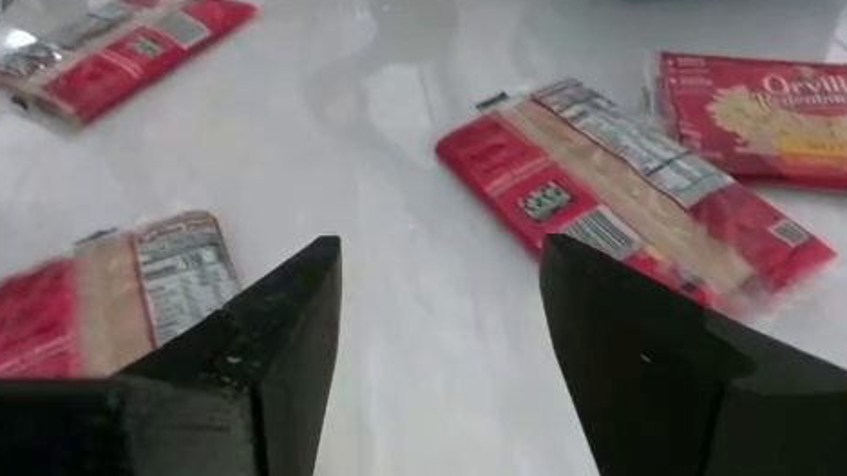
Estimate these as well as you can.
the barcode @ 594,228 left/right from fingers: right 0.085m
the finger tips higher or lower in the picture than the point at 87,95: lower
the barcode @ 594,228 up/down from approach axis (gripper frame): down 0.067m
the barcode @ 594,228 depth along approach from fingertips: 0.140m
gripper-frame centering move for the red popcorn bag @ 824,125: right 0.222m, down 0.037m
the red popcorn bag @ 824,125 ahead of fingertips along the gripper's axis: 0.198m
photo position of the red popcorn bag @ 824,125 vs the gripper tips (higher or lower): higher
